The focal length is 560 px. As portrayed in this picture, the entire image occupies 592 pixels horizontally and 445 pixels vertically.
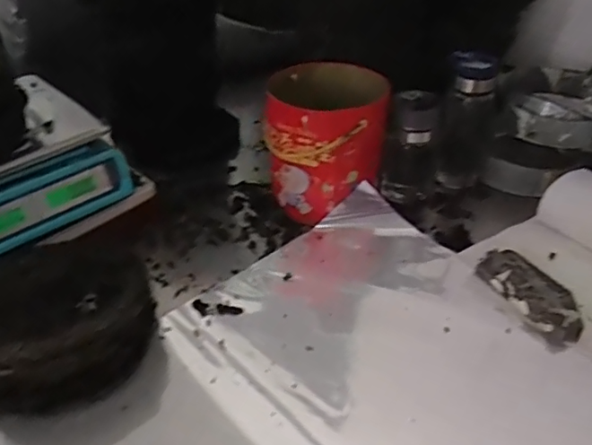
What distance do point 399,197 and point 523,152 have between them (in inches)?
9.77

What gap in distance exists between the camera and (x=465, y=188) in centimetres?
97.0

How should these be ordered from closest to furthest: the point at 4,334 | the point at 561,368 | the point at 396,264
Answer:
the point at 4,334, the point at 561,368, the point at 396,264

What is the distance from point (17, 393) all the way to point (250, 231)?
1.293 feet

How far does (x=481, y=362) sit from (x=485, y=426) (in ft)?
0.235

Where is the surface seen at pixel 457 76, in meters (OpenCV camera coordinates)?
(0.264, -0.239, 0.920)

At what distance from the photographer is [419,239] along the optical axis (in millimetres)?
807

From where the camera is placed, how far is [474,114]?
96.4 cm

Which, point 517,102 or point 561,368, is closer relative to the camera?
point 561,368

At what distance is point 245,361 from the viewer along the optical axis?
0.639 meters

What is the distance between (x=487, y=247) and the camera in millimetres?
785

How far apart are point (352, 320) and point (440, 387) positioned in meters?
0.126

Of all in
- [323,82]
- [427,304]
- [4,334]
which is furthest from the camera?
[323,82]

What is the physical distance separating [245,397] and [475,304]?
1.054 ft

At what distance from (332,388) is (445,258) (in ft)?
0.868

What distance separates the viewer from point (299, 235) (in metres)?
0.850

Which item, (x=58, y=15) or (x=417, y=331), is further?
(x=58, y=15)

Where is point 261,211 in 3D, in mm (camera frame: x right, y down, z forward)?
(-56, -18, 912)

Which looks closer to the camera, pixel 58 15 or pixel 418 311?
pixel 418 311

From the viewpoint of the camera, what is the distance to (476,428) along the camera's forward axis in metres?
0.625

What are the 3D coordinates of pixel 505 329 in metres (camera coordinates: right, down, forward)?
(0.254, 0.130, 0.680)

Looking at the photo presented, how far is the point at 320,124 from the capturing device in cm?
77.3

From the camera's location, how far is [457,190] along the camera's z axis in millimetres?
966
